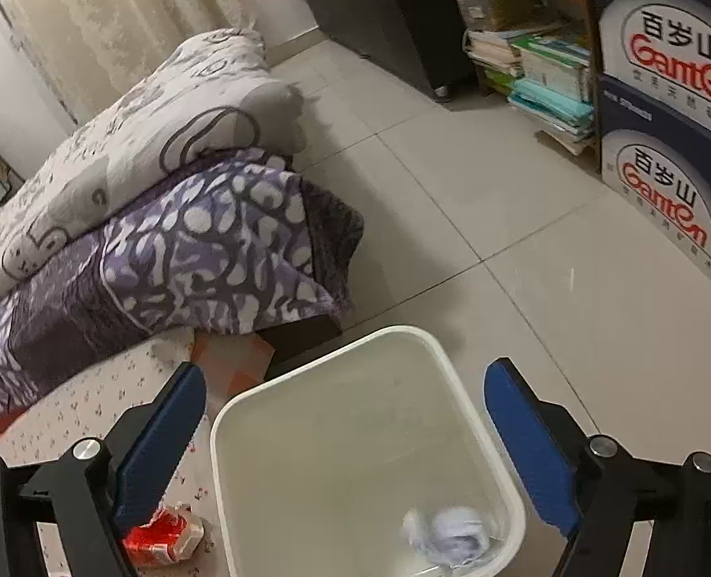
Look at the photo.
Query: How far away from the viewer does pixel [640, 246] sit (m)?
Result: Depth: 0.567 metres.
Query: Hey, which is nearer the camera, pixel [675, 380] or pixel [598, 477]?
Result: Pixel [598, 477] sits closer.
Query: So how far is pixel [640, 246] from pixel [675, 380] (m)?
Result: Close to 0.255 metres.
